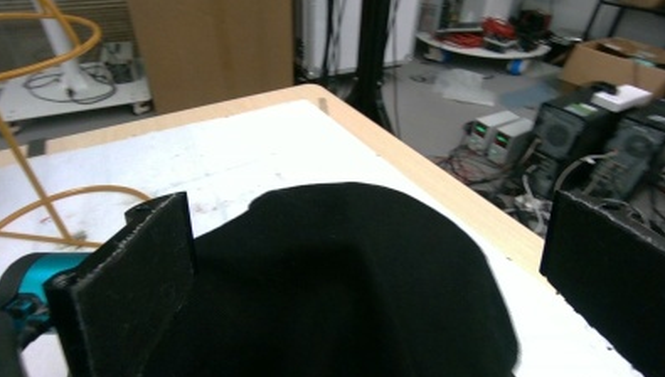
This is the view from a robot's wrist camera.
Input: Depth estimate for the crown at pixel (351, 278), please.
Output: 0.109 m
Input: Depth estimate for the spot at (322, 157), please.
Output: 0.461 m
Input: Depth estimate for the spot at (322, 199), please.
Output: 0.132 m
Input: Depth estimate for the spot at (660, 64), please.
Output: 2.008 m
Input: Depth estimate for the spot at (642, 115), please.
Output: 1.306 m
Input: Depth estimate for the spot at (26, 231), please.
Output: 0.342 m
